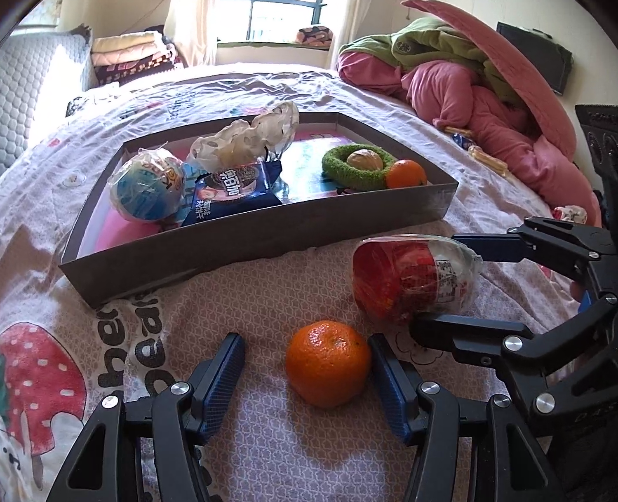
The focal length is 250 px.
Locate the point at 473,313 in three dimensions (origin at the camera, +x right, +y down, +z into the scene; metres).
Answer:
(0.111, 0.039, 0.142)

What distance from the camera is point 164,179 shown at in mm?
142

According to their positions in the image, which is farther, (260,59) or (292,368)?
(260,59)

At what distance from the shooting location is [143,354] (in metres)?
0.093

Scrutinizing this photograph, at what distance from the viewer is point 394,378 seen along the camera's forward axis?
7.8 centimetres

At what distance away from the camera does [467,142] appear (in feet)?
1.562

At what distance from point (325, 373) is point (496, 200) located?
1.139 ft

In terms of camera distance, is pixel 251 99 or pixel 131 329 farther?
pixel 251 99

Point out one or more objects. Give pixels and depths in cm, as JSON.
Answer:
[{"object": "bedsheet", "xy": [270, 463], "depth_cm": 7.6}]

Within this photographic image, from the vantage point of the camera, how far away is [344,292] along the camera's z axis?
140mm

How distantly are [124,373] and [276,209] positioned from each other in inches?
4.49

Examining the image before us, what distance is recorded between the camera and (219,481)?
0.066 metres

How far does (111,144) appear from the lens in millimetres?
278

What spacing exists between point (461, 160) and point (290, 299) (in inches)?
15.74

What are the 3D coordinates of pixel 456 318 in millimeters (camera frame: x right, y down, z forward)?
(63, 28, 93)

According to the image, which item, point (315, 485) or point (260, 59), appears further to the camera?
point (260, 59)

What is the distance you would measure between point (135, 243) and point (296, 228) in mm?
91

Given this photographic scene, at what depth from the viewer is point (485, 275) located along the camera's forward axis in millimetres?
165
